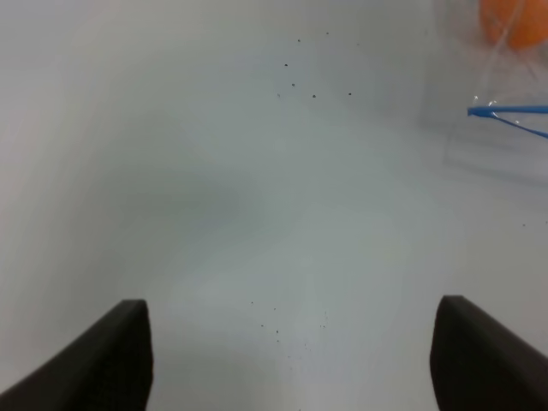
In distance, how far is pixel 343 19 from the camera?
52.8 cm

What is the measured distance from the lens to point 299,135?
451mm

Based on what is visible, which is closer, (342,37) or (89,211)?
(89,211)

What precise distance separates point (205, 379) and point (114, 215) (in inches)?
5.66

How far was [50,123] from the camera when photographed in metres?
0.437

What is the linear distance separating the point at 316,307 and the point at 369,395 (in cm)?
6.8

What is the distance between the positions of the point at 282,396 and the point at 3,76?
0.359 meters

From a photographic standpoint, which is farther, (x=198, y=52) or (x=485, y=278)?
(x=198, y=52)

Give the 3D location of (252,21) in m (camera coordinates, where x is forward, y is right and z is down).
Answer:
(0.517, -0.026, -0.185)

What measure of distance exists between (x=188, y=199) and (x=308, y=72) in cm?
17.5

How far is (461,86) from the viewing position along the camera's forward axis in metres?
0.493

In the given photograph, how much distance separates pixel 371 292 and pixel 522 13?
0.345m

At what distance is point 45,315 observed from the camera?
0.359 metres

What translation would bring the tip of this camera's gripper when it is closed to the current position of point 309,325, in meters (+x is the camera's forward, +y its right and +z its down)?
(0.245, 0.018, 0.053)

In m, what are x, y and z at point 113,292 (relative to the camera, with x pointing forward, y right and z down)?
(0.371, -0.117, 0.059)

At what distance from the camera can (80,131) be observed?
1.429 ft

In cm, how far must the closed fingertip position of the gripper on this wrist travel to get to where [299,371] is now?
24.3

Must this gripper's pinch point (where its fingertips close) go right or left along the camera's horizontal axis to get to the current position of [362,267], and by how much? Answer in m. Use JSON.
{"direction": "right", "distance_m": 0.060}

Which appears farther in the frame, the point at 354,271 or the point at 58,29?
the point at 58,29

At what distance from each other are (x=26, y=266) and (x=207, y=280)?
0.423 ft

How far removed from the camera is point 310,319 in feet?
1.217

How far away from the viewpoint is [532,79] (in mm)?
503

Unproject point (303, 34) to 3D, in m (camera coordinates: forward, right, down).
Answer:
(0.512, 0.024, -0.171)

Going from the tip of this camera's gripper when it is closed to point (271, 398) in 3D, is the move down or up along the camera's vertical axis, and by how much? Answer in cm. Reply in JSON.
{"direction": "down", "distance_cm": 9.5}

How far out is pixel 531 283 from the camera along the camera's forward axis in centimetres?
39.6
